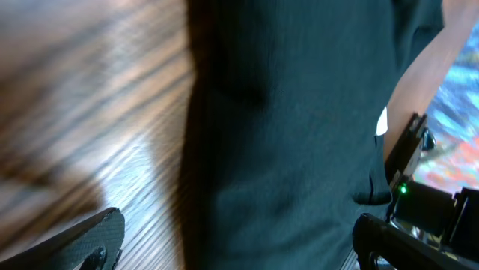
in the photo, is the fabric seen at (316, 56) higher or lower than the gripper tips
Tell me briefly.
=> The fabric seen at (316, 56) is higher in the photo.
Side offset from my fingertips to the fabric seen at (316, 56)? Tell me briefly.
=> 3.8cm to the right, approximately.
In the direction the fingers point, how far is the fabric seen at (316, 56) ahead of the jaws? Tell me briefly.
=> About 5.2cm along the axis.
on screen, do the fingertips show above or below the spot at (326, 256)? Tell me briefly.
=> In the photo, the fingertips are above the spot at (326, 256).
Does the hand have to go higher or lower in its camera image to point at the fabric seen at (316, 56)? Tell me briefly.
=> Nudge it up.
